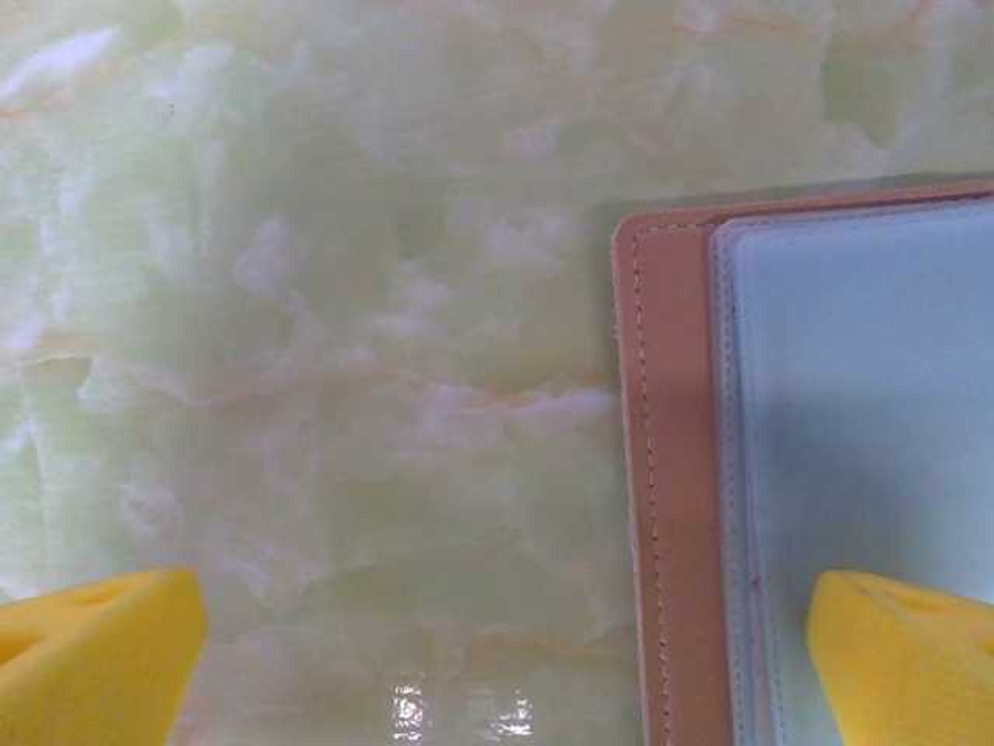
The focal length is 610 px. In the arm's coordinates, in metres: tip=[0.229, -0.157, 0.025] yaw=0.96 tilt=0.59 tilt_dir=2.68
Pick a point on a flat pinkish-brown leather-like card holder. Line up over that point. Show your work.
Flat pinkish-brown leather-like card holder: at (667, 467)
Where the gripper would land: (512, 544)
Error right in the picture ≈ 0.028 m
Error up in the picture ≈ 0.015 m
Picture right, in the arm's axes = (cos(yaw), sin(yaw)) = (cos(0.96), sin(0.96)) = (0.574, 0.819)
Picture up, in the arm's axes = (-sin(yaw), cos(yaw)) = (-0.819, 0.574)
Move = error right × picture right + error up × picture up = 0.028 × (0.574, 0.819) + 0.015 × (-0.819, 0.574) = (0.004, 0.032) m
Goal = tip + move = (0.229, -0.157) + (0.004, 0.032) = (0.233, -0.125) m
Distance to move = √(0.004² + 0.032²) = 0.032 m
Lined up before the move (within 0.02 m)? 0.032 ≥ 0.02, so no
